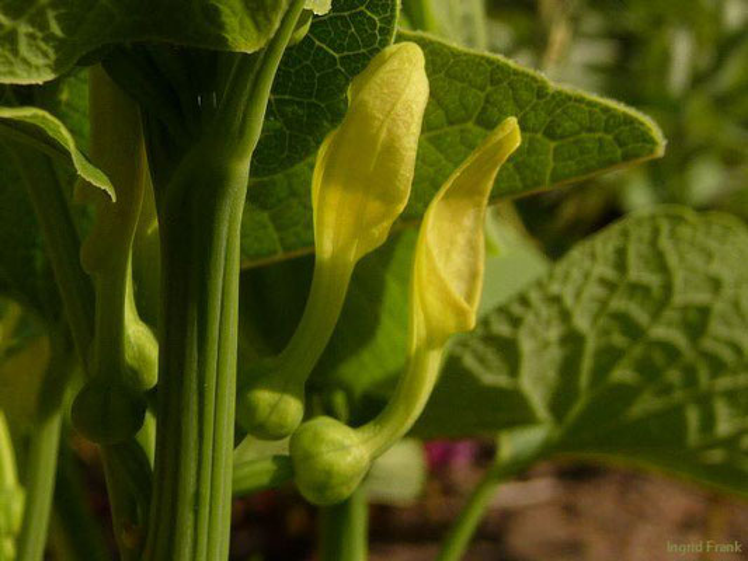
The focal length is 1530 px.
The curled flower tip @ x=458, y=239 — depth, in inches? 5.3
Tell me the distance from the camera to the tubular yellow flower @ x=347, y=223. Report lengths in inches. 5.3
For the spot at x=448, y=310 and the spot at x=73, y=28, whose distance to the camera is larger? spot at x=448, y=310
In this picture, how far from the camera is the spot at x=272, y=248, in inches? 6.5
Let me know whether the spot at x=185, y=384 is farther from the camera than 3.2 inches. Yes.
